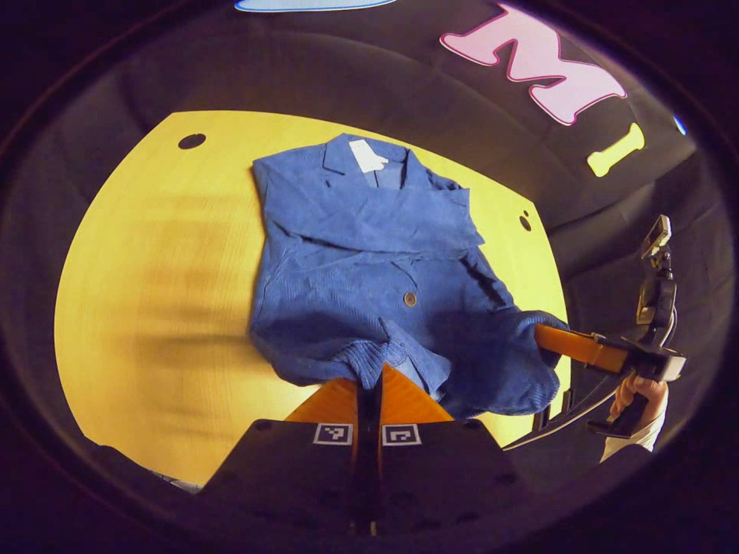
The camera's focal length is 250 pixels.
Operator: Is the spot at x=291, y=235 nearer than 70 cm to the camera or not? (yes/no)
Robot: yes
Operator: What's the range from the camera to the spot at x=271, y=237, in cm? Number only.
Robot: 31
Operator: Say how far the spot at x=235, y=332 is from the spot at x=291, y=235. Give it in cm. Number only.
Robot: 16
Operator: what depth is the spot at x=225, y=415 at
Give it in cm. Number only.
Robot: 21
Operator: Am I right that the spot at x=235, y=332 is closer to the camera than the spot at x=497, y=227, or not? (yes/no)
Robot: yes
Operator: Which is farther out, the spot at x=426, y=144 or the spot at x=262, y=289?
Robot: spot at x=426, y=144
